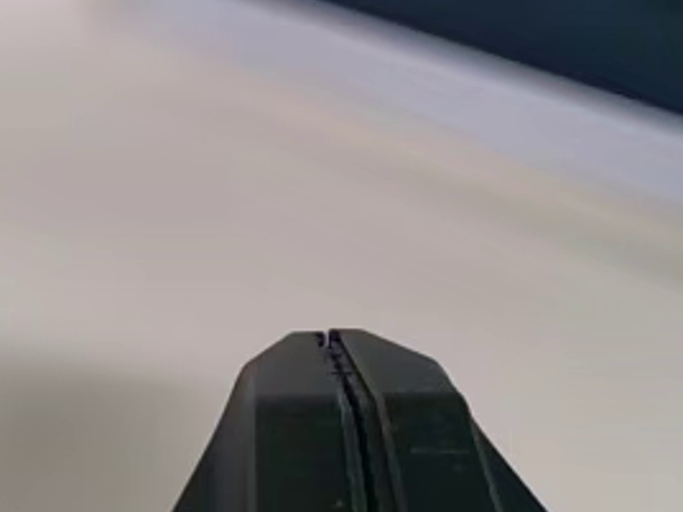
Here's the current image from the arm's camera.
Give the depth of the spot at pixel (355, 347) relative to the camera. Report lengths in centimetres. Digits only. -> 8.8
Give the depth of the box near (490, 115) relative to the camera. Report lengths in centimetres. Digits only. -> 20.9
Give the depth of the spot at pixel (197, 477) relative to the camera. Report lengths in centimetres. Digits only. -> 7.4
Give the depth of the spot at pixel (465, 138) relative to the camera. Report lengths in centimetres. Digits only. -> 20.5
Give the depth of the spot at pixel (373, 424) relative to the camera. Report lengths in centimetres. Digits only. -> 7.3
